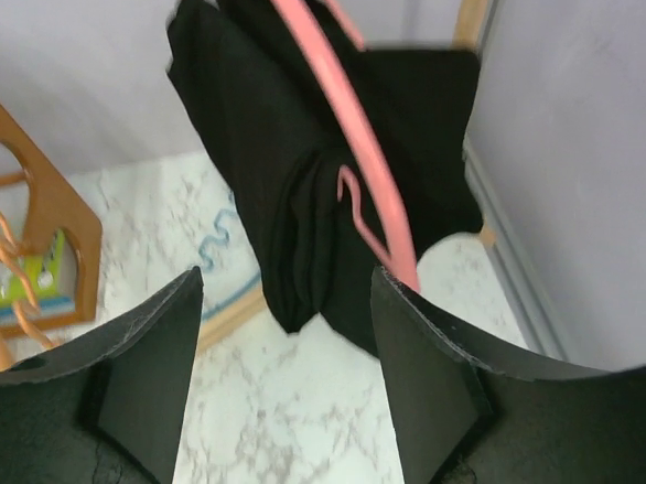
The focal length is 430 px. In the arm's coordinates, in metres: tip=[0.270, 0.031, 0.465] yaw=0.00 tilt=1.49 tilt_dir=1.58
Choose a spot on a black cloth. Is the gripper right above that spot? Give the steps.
Black cloth: at (262, 119)
Going straight down, the gripper lands at: (339, 453)
Offset right in the image ≈ -0.023 m
Offset up in the image ≈ 0.156 m
Image right, in the arm's axes = (cos(yaw), sin(yaw)) = (cos(0.00), sin(0.00)) = (1.000, 0.000)
Image up, in the arm's axes = (-sin(yaw), cos(yaw)) = (0.000, 1.000)
Move = offset right × image right + offset up × image up = -0.023 × (1.000, 0.000) + 0.156 × (0.000, 1.000) = (-0.023, 0.156) m
Target = tip + move = (0.270, 0.031) + (-0.023, 0.156) = (0.247, 0.187) m
Distance to move = √((-0.023)² + 0.156²) = 0.158 m
Lined up (within 0.02 m)? 0.158 ≥ 0.02, so no
